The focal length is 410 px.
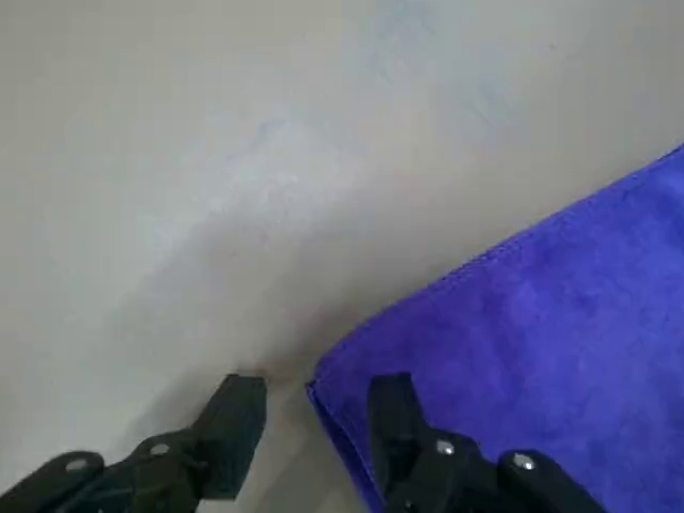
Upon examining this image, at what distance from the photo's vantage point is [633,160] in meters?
0.20

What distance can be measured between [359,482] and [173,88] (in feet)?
0.60

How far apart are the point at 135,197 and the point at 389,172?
10.6 cm

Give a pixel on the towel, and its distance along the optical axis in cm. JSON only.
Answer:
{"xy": [523, 353], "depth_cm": 18.7}

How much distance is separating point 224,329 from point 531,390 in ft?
0.46

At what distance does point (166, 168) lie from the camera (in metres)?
0.17

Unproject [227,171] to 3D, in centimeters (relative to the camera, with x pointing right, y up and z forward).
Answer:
(-4.9, 3.7, 17.1)

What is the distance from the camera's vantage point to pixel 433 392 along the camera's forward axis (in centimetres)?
17.9

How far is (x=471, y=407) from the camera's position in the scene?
0.18 m

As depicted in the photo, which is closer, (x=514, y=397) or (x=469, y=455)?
(x=469, y=455)

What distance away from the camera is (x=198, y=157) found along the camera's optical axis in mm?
170

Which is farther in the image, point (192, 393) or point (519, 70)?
point (519, 70)

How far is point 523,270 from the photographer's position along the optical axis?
187 mm

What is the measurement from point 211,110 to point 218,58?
0.073 ft

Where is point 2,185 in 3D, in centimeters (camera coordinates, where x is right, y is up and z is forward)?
(-13.3, 2.9, 15.9)

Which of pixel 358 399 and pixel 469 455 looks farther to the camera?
pixel 358 399

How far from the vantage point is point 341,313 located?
17.9 cm

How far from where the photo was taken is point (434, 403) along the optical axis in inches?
7.05
